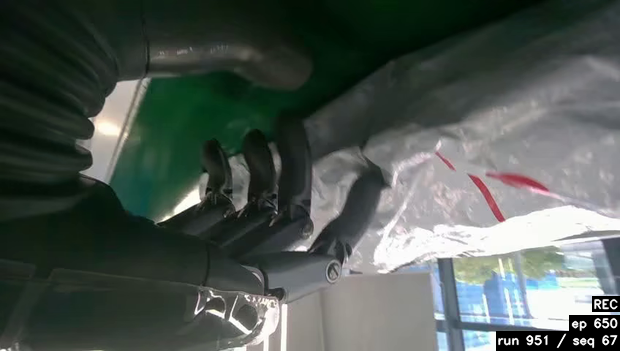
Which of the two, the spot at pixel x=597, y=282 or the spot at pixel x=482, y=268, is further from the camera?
The spot at pixel x=482, y=268.

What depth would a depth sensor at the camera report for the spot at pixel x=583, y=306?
Around 6.5 ft.

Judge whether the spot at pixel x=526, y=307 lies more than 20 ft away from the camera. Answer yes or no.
No.

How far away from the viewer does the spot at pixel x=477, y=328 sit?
Around 8.1 ft.

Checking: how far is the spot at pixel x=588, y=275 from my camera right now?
Around 6.6 ft.

